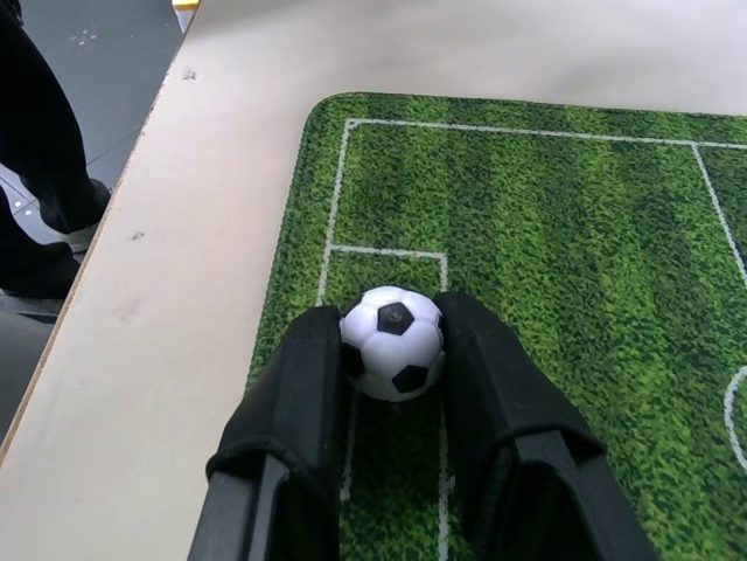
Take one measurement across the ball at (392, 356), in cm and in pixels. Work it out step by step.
Real size ~ 2.1 cm
Edges: (388, 286), (395, 401)
Apparent size = sqrt((395 - 388)**2 + (401 - 286)**2) = 115 px
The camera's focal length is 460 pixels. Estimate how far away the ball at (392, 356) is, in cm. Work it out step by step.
Distance from the camera = focal length * real size / apparent size = 460 * 2.1 / 115 = 8.4 cm
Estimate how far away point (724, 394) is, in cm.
9.6
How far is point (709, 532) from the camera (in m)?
0.082
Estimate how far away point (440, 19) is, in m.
0.172
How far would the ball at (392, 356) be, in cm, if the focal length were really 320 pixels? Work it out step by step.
Distance from the camera = focal length * real size / apparent size = 320 * 2.1 / 115 = 5.8 cm
